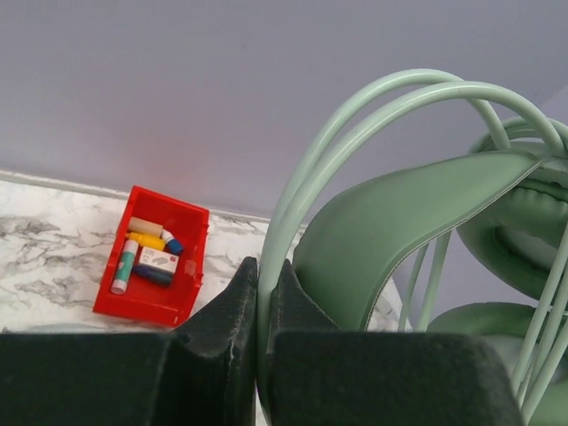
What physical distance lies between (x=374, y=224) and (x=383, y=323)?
2.296 ft

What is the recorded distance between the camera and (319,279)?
5.03 inches

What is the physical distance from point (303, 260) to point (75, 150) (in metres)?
0.54

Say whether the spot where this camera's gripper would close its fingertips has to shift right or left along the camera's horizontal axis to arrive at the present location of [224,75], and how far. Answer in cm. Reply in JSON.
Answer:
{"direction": "left", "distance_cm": 7.3}

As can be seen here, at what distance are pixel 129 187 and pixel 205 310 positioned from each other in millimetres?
606

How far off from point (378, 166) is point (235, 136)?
0.951 feet

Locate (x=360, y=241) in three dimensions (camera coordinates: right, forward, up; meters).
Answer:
(0.025, 0.126, -0.009)

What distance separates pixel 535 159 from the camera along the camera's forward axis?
0.15 metres

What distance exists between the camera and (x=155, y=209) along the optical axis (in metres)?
0.59

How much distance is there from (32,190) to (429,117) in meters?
0.64

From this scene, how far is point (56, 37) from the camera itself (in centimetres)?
43.2

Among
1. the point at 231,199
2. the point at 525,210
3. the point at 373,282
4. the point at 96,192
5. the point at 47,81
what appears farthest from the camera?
the point at 231,199

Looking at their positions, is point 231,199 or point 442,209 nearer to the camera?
point 442,209

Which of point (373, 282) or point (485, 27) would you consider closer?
point (373, 282)

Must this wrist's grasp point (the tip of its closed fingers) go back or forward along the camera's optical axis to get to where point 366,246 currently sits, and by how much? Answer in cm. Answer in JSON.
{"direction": "back", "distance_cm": 2.5}

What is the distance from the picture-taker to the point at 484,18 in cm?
51.9

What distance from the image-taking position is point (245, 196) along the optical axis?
2.367ft

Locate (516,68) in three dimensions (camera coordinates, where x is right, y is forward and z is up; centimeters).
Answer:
(37.0, 60.3, 22.9)

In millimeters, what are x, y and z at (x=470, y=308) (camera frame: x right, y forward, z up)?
(116, 237, -60)

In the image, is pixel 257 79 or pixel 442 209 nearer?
pixel 442 209

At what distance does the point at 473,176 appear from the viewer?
137 mm

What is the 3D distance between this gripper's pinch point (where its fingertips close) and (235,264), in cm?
53.6

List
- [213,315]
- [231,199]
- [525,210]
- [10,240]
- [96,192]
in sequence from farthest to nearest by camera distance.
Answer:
[231,199], [96,192], [10,240], [525,210], [213,315]

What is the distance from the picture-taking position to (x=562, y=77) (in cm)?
63.7

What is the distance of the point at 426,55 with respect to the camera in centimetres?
54.9

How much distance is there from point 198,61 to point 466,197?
0.44 meters

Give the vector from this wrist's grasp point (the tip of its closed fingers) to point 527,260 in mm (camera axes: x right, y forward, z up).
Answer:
(145, 67, -6)
